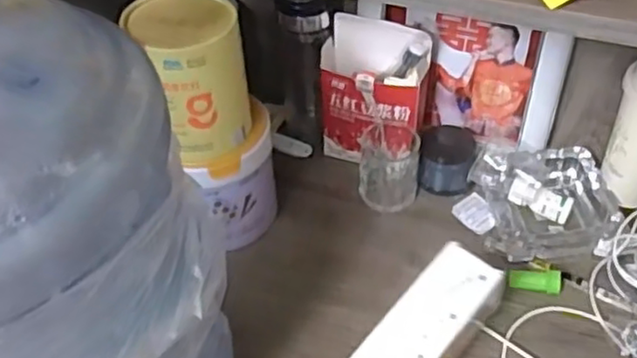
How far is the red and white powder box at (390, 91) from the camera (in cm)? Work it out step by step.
Edge pixels: (352, 13), (352, 162)
True size ≈ 17.7 cm
Size in the image = 162 - 13 = 149 px
Focal length ≈ 670 px
Depth = focal length × true size / size in the image = 670 × 17.7 / 149 = 79.6 cm
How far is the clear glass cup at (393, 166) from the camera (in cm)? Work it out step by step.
Edge pixels: (390, 123), (386, 212)
True size ≈ 10.6 cm
Size in the image = √((390 - 386)² + (212 - 123)²) = 89 px
Depth = focal length × true size / size in the image = 670 × 10.6 / 89 = 79.8 cm
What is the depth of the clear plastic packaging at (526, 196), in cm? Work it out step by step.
Edge pixels: (451, 211), (620, 212)
True size ≈ 19.9 cm
Size in the image = √((620 - 451)² + (212 - 211)²) = 169 px
Depth = focal length × true size / size in the image = 670 × 19.9 / 169 = 78.9 cm
